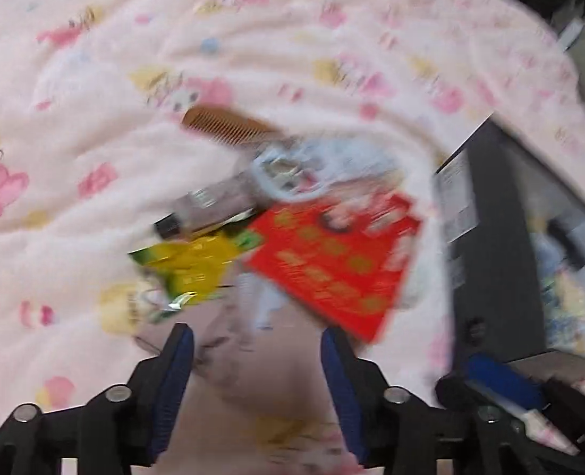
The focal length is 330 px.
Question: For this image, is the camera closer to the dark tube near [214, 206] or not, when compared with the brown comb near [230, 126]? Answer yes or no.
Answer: Yes

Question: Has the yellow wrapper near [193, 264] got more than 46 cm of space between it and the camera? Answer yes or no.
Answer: No

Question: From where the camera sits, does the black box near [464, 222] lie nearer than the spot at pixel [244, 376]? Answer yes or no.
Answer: No

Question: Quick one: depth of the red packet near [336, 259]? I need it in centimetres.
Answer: About 20.1 cm.

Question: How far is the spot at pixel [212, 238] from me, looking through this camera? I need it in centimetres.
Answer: Estimated at 20.8 cm.

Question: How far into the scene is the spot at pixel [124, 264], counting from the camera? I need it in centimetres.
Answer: About 18.4 cm.

